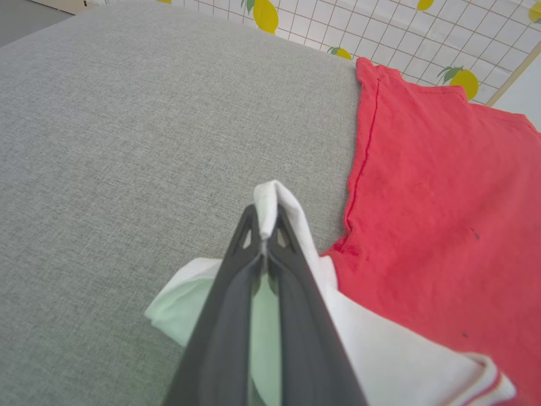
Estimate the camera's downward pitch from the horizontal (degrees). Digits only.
54
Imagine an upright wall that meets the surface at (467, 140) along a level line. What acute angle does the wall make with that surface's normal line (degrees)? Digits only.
3
